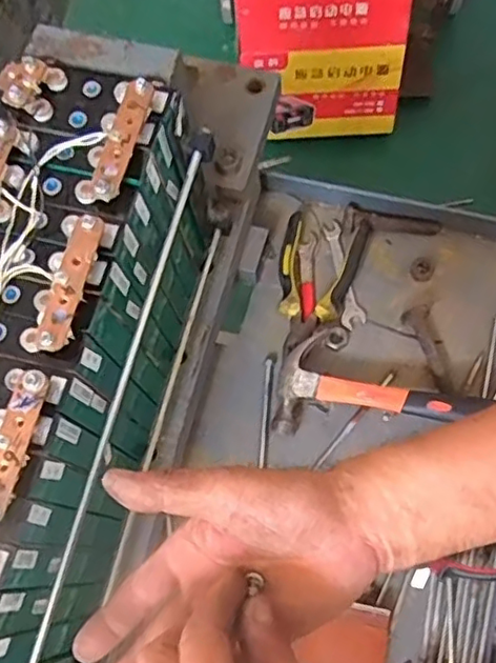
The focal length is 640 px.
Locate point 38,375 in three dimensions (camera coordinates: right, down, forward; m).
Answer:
(-0.145, 0.032, 0.458)

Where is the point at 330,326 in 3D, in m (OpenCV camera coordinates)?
(0.101, -0.004, 0.774)

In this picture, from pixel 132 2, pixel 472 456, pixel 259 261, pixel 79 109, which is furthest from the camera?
pixel 132 2

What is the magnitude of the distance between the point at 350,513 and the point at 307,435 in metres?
0.406

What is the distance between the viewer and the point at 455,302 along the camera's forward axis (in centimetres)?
78.8

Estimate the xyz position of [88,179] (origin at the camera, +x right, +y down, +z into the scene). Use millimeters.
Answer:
(-121, -114, 519)

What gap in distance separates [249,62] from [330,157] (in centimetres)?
34.0

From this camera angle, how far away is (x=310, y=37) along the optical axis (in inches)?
54.20

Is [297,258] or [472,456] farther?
[297,258]

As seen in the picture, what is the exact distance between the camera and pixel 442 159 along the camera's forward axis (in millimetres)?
1676

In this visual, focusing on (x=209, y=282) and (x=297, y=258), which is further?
(x=297, y=258)

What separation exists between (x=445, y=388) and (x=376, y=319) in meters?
0.118

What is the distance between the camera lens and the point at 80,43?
56.9 centimetres

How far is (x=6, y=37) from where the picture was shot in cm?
161.4

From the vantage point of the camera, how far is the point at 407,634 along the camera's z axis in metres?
0.647

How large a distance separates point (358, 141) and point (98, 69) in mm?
1204

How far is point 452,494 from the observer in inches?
12.84

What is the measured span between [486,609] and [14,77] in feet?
2.187

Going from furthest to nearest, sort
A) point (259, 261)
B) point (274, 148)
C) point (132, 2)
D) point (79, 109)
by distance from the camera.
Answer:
point (132, 2), point (274, 148), point (259, 261), point (79, 109)

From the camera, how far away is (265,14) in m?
1.341

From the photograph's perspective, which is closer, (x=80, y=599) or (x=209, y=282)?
(x=80, y=599)

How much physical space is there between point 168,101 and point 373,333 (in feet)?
1.198

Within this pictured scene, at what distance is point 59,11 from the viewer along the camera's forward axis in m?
1.818
